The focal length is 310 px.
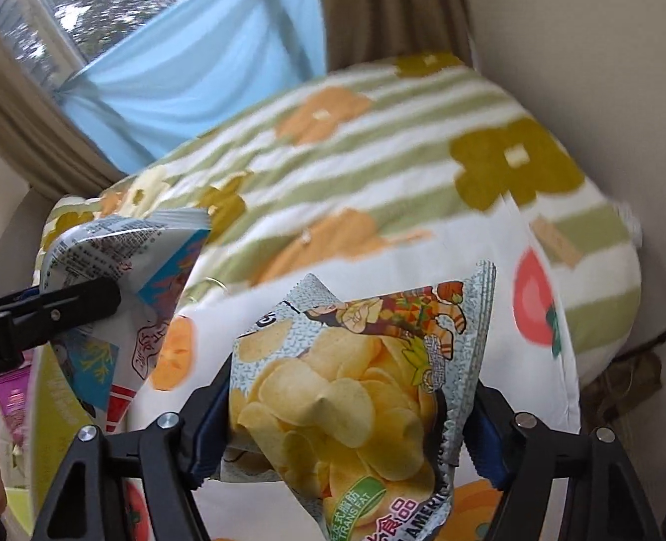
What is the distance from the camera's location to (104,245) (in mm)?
103

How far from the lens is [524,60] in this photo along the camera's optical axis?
579 mm

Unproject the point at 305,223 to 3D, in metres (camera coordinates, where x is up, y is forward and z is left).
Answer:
(0.089, 0.571, 0.052)

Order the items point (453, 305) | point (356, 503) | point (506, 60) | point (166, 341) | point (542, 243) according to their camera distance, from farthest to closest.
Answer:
1. point (506, 60)
2. point (542, 243)
3. point (166, 341)
4. point (453, 305)
5. point (356, 503)

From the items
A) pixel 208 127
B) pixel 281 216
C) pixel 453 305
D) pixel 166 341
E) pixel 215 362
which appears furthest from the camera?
pixel 208 127

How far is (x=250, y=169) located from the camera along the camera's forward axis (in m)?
0.749

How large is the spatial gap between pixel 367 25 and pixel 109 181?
137.3cm

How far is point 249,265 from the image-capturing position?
555mm

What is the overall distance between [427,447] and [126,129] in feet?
5.423

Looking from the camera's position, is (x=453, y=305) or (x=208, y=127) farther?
(x=208, y=127)

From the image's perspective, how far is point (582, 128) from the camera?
19.09 inches

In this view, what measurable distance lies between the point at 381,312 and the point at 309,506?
68mm

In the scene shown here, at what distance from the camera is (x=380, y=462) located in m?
0.069

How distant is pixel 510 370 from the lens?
0.566ft

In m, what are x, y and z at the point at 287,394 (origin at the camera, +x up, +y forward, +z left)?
(-0.034, 0.079, 0.013)

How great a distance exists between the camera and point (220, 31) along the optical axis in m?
0.888

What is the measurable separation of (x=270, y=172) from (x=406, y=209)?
1.203ft

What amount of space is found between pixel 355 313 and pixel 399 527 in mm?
67

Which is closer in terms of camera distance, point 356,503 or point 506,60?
point 356,503

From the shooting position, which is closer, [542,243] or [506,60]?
[542,243]

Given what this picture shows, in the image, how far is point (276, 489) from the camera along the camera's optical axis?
0.598 ft

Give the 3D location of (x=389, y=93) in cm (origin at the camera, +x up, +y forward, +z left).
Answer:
(49.0, 73.3, -15.2)

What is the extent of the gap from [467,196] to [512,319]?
34.0 cm
